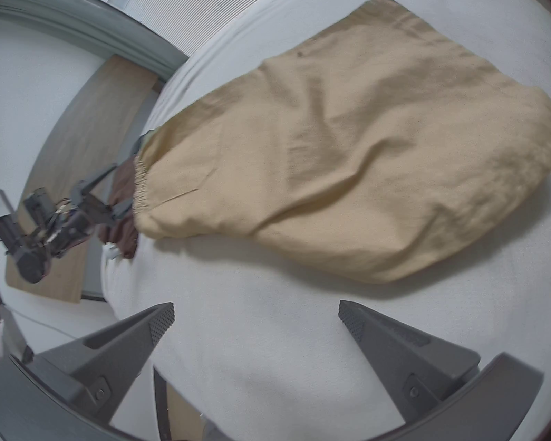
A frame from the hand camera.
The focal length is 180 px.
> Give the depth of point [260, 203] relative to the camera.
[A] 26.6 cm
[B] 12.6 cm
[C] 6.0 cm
B
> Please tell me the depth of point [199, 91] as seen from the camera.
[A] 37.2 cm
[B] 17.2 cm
A
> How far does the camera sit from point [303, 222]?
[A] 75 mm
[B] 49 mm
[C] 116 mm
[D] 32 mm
C
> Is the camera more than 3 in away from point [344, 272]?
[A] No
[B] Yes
B
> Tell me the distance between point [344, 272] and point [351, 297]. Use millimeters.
18 mm
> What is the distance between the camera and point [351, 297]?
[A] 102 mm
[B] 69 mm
A
